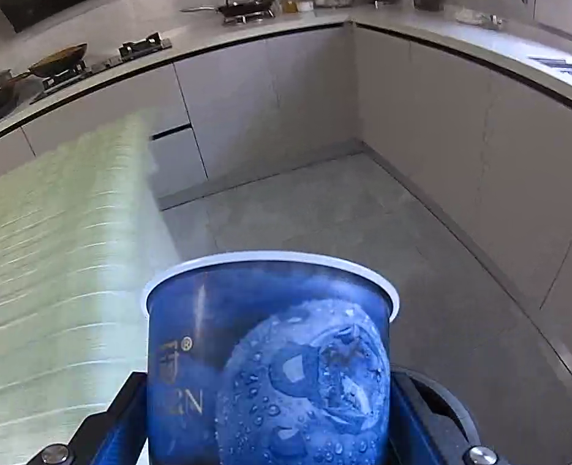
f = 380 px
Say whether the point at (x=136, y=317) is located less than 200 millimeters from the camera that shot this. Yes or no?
No

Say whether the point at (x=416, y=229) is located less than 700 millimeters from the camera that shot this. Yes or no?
No

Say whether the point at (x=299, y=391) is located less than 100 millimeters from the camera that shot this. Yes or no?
Yes

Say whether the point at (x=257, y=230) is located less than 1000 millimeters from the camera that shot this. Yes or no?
No

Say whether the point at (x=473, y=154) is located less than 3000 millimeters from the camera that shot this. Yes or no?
Yes

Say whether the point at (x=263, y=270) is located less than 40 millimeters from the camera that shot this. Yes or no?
No

